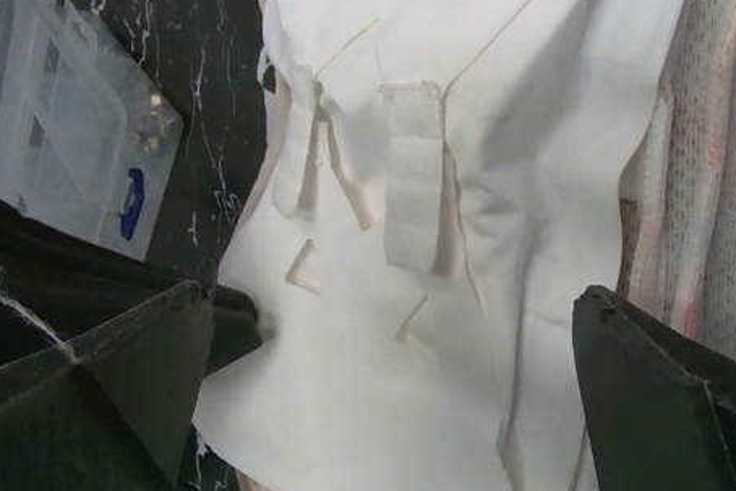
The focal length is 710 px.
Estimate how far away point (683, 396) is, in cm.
8.8
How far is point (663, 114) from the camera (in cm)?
15.1
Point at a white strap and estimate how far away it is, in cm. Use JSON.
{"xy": [410, 96], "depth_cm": 17.1}
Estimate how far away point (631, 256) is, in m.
0.159
